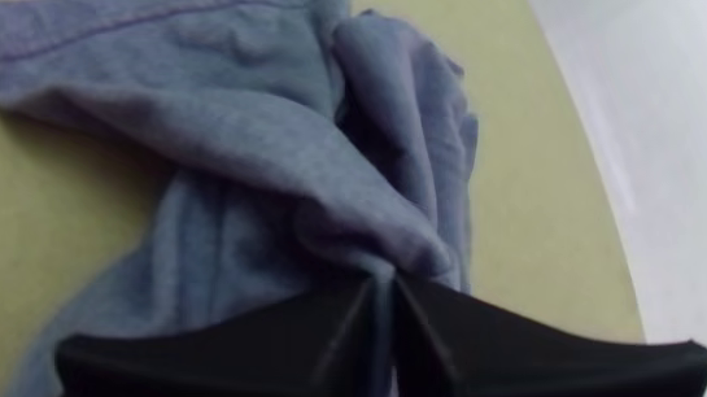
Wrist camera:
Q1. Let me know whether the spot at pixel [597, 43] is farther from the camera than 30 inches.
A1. no

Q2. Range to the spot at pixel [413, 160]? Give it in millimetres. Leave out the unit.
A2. 137

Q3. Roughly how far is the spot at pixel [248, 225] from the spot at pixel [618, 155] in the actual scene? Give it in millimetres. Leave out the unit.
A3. 462

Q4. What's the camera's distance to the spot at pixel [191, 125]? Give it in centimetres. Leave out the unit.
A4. 11.7

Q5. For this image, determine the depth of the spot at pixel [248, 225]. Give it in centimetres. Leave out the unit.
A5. 11.8

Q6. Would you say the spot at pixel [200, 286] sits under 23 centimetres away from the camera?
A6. yes

